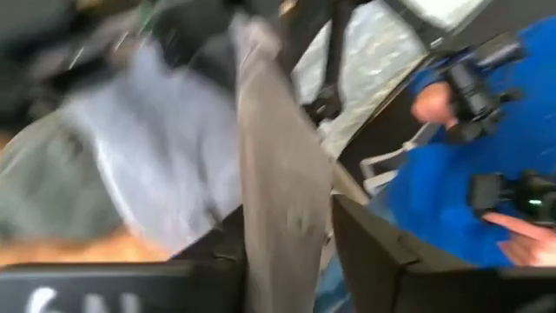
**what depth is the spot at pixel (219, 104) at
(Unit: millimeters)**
It's 157 mm away.

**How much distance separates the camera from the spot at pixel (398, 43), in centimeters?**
Somewhere near 212.7 cm.

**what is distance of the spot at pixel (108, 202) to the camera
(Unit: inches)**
Depth: 13.3 in.

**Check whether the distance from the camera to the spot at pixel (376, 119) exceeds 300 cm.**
no

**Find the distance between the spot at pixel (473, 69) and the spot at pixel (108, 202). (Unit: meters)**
roughly 0.640 m

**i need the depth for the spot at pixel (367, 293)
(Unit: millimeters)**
About 76 mm from the camera.

